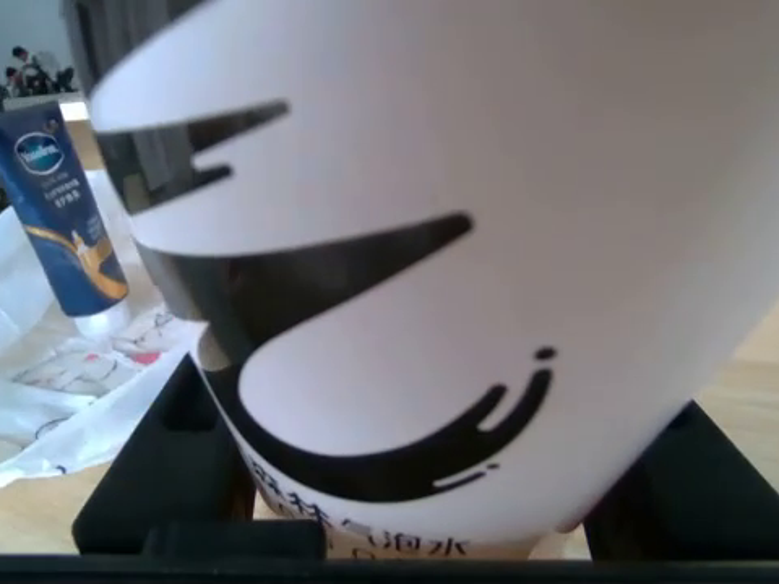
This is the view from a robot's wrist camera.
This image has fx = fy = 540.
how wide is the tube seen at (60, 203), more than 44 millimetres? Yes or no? yes
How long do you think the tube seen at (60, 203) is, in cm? Probably 19.3 centimetres.
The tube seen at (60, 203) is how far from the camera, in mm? Maybe 422 millimetres.
